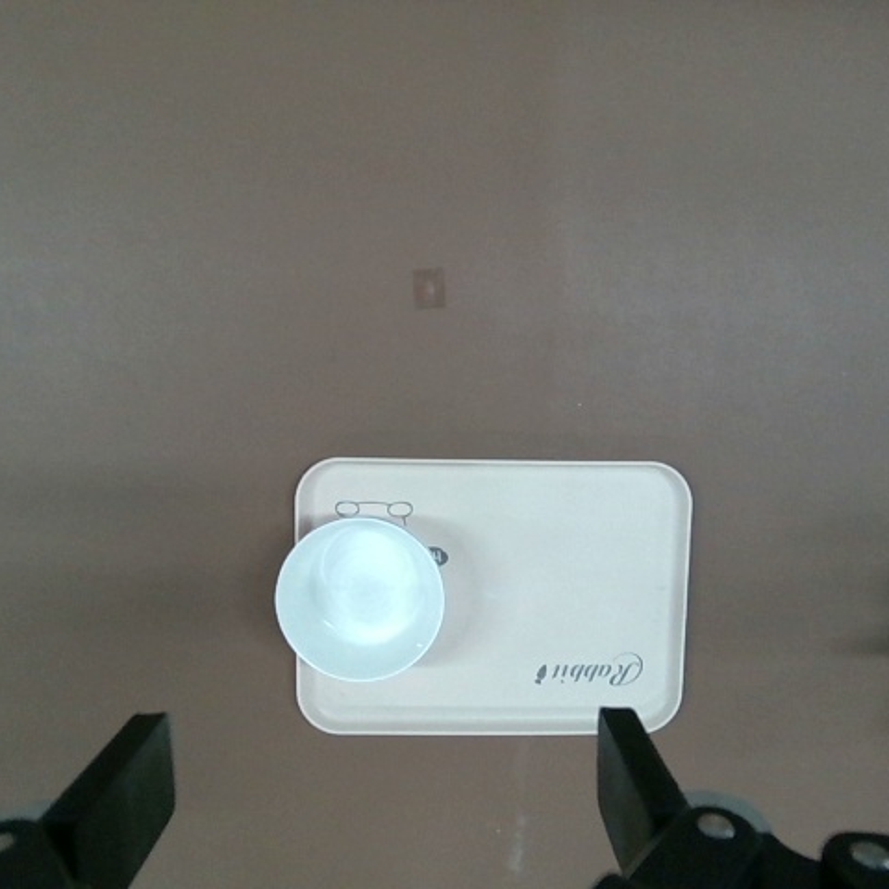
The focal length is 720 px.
(1) fingers to the cream rectangular tray at pixel (565, 569) how far
Give it in millimetres. Leave out the unit.
Solution: 419
